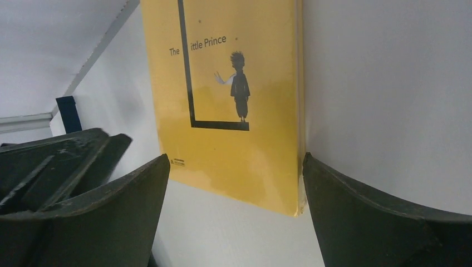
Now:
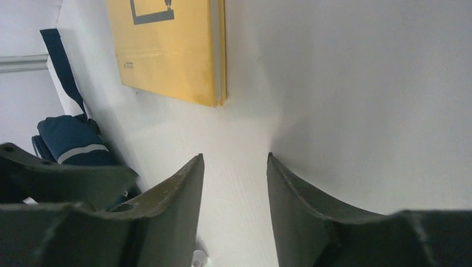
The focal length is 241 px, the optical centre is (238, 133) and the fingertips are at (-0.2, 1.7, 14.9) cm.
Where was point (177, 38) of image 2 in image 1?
[252, 148]
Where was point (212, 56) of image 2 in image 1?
[298, 170]
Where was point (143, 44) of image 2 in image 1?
[202, 146]
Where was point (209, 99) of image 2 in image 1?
[286, 207]
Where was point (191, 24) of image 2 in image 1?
[272, 140]
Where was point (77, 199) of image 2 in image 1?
out of view
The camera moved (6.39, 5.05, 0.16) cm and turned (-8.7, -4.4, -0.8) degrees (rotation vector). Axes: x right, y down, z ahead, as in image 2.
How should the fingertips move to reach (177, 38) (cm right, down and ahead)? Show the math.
In image 1: (252, 148)
Lens distortion: small
Without the rotation = (252, 148) rotated by (8.7, 4.4, 0.8) degrees = (271, 112)
Parallax in x = 271 − 177 = 94 px
Pixels from centre = 271 − 238 = 33 px
Depth = (focal length × move right − pixels from centre × move ahead) / parallax = (241 × 6.39 − 33 × 0.16) / 94 = (1539.99 − 5.28) / 94 = 1534.71 / 94 = 16.3 cm
Right of the camera = (x − centre x) × depth / focal length = (177 − 238) × 16.3 / 241 = -4.1 cm
Down from the camera = (y − centre y) × depth / focal length = (38 − 133) × 16.3 / 241 = -6.4 cm
From the fingertips = (right, down, depth) − fingertips = (-4.1, -6.4, 16.3) − (-0.2, 1.7, 14.9) = (-3.9, -8.1, 1.4) cm
Between the fingers? no
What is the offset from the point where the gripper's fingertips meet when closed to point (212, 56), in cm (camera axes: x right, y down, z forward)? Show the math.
In image 1: (298, 170)
Lens distortion: small
Without the rotation = (298, 170) rotated by (8.7, 4.4, 0.8) degrees = (317, 134)
Parallax in x = 317 − 212 = 105 px
Pixels from centre = 317 − 238 = 79 px
Depth = (focal length × move right − pixels from centre × move ahead) / parallax = (241 × 6.39 − 79 × 0.16) / 105 = (1539.99 − 12.64) / 105 = 1527.35 / 105 = 14.5 cm
Right of the camera = (x − centre x) × depth / focal length = (212 − 238) × 14.5 / 241 = -1.6 cm
Down from the camera = (y − centre y) × depth / focal length = (56 − 133) × 14.5 / 241 = -4.6 cm
From the fingertips = (right, down, depth) − fingertips = (-1.6, -4.6, 14.5) − (-0.2, 1.7, 14.9) = (-1.4, -6.3, -0.4) cm
Between the fingers? no
